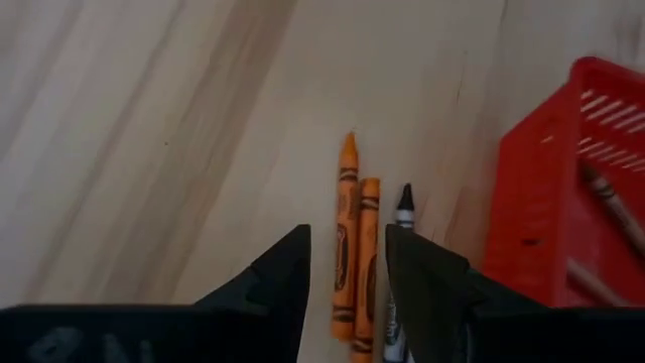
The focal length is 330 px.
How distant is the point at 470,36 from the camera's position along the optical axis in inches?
7.05

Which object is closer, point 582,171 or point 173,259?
point 173,259

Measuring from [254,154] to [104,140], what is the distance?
0.06 metres

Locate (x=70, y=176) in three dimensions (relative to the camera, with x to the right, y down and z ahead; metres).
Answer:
(-0.107, -0.003, 0.135)

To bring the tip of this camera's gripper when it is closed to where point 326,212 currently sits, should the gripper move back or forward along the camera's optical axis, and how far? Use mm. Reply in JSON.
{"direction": "forward", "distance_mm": 41}

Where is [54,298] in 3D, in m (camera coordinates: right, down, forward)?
(-0.107, 0.045, 0.127)

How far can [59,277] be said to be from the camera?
129 mm

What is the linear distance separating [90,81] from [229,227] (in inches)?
3.52

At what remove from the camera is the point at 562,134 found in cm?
11.9

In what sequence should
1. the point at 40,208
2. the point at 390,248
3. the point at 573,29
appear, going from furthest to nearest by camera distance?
the point at 573,29 > the point at 40,208 > the point at 390,248

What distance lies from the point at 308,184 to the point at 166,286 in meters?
0.07

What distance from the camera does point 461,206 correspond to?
0.533 feet

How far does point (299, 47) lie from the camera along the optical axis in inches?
6.36

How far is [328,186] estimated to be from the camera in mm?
153

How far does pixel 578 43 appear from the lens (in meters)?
0.19

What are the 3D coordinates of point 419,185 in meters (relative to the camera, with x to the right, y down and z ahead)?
(0.047, 0.000, 0.161)

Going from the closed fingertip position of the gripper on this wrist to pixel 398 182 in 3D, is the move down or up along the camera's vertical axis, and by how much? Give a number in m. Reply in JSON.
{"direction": "up", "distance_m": 0.020}

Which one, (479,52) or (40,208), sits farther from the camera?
(479,52)

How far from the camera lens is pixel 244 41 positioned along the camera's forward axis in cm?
15.7

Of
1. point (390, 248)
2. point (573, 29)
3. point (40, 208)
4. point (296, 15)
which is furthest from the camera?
point (573, 29)

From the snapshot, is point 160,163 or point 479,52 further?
point 479,52

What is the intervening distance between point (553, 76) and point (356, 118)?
0.399 ft

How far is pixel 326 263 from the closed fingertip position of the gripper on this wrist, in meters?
0.04

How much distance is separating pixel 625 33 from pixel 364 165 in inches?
7.44

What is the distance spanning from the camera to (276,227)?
146mm

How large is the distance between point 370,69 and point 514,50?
8.7cm

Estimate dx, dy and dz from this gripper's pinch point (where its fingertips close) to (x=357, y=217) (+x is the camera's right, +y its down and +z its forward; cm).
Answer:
(0.5, -0.4, 4.1)
